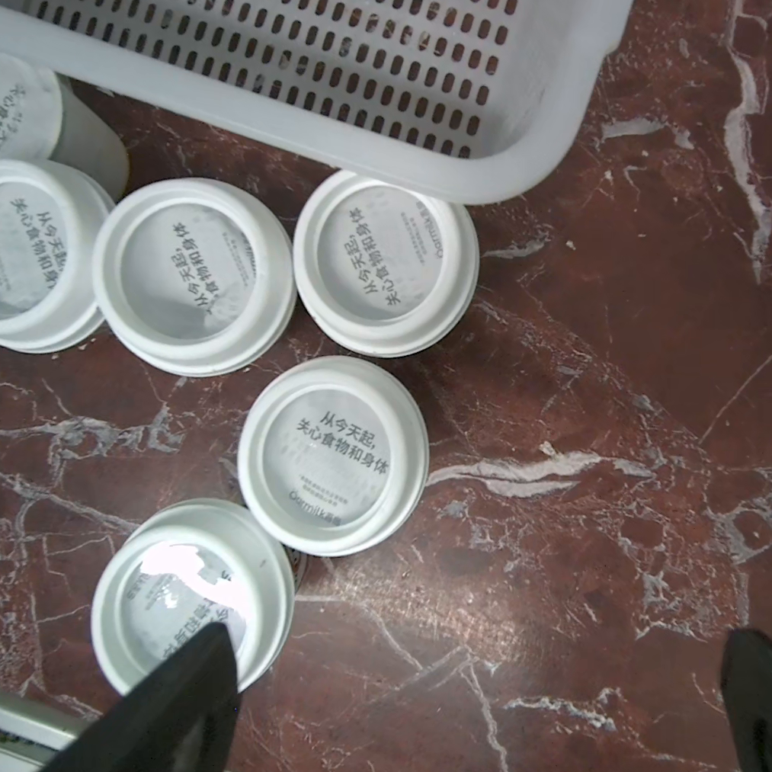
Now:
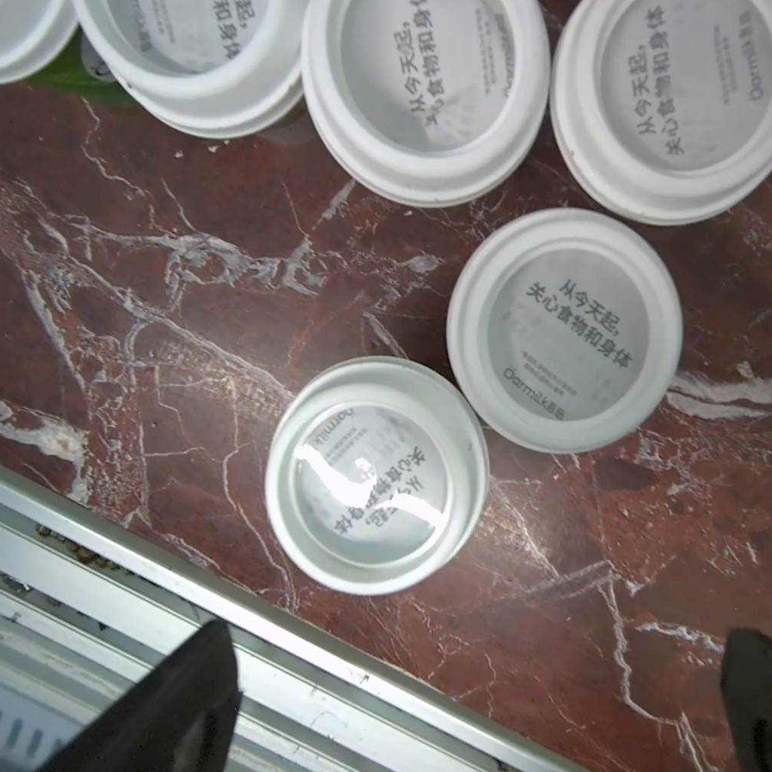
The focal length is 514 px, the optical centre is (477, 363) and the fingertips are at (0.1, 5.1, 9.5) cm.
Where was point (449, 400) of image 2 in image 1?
[245, 527]
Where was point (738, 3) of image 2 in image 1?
[410, 197]
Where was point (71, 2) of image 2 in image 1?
out of view
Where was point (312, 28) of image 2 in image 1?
[92, 272]
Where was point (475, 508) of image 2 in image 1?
[280, 619]
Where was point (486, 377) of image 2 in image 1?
[268, 503]
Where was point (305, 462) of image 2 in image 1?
[130, 602]
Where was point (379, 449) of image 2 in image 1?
[190, 579]
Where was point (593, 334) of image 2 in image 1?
[355, 451]
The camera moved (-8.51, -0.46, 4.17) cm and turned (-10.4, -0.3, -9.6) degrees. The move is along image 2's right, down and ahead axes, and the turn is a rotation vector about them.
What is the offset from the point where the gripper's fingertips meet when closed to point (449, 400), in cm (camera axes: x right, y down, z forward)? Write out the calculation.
In image 1: (245, 527)
Lens distortion: small
Corrected for the turn = (245, 527) rotated by (10.4, 0.3, 9.6) degrees = (240, 390)
Shift in x = 240 − 449 = -209 px
Pixels from centre = 240 − 477 = -237 px
Depth = (focal length × move right − pixels from centre × move ahead) ÷ shift = (514 × (-8.51) − (-237) × 4.17) ÷ (-209) = (-4374.14 − (-988.29)) ÷ (-209) = -3385.85 ÷ (-209) = 16.2 cm
Right of the camera = (x − centre x) × depth ÷ focal length = (449 − 477) × 16.2 ÷ 514 = -0.9 cm
Down from the camera = (y − centre y) × depth ÷ focal length = (400 − 363) × 16.2 ÷ 514 = 1.2 cm
From the fingertips = (right, down, depth) − fingertips = (-0.9, 1.2, 16.2) − (0.1, 5.1, 9.5) = (-1.0, -3.9, 6.7) cm
Would closing now pinch that exact spot? no
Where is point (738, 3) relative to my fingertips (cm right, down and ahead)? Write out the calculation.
In image 1: (410, 197)
Lens distortion: small
Corrected for the turn = (410, 197) rotated by (10.4, 0.3, 9.6) degrees = (447, 77)
Shift in x = 447 − 738 = -291 px
Pixels from centre = 447 − 477 = -30 px
Depth = (focal length × move right − pixels from centre × move ahead) ÷ shift = (514 × (-8.51) − (-30) × 4.17) ÷ (-291) = (-4374.14 − (-125.1)) ÷ (-291) = -4249.04 ÷ (-291) = 14.6 cm
Right of the camera ≈ 7.4 cm
Down from the camera ≈ -9.6 cm
From the fingertips = (right, down, depth) − fingertips = (7.4, -9.6, 14.6) − (0.1, 5.1, 9.5) = (7.3, -14.7, 5.1) cm
Would closing now pinch that exact spot? no
